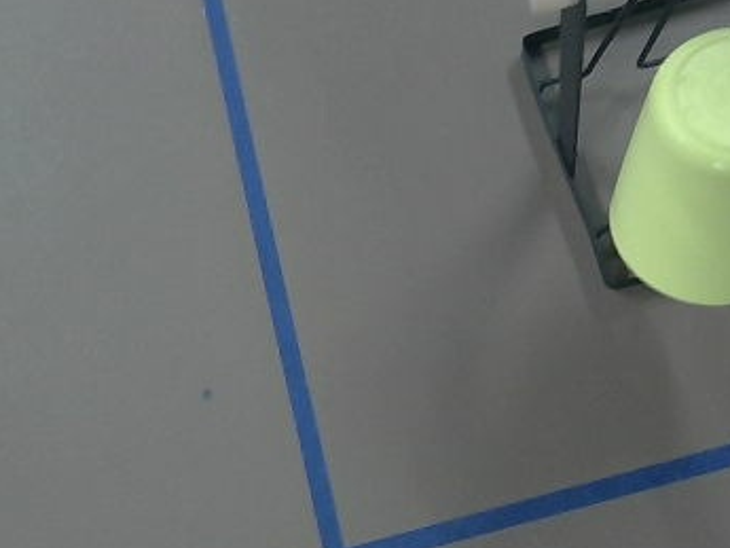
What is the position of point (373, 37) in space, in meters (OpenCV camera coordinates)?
(0.005, -0.121, 0.502)

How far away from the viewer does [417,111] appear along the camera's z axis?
49.0 centimetres

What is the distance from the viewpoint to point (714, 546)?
1.404 ft

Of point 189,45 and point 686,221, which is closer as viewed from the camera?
point 686,221

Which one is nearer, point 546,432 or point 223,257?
point 546,432

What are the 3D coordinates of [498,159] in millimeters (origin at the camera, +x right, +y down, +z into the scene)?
(65, -56, 478)

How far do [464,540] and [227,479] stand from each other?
0.376 feet

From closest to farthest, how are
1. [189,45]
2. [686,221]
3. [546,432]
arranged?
[686,221] → [546,432] → [189,45]

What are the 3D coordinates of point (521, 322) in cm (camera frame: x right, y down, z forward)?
(7.4, 2.3, 46.1)

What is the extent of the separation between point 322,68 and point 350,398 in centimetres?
16.8

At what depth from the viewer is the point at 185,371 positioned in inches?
18.99

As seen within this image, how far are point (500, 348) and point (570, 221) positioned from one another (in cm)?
7.0

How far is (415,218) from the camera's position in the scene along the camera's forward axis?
0.479 m

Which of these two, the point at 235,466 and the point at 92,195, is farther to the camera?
the point at 92,195

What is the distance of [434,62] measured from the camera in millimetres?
494

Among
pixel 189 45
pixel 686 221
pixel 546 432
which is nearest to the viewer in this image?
pixel 686 221

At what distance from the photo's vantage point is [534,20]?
0.491 meters

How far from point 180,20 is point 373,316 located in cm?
19.0

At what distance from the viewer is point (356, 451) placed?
0.461m

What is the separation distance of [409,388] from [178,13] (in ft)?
0.762

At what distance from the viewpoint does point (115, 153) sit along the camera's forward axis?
512 millimetres

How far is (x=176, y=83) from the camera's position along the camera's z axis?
514mm

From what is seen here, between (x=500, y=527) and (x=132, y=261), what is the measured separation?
22.1 centimetres
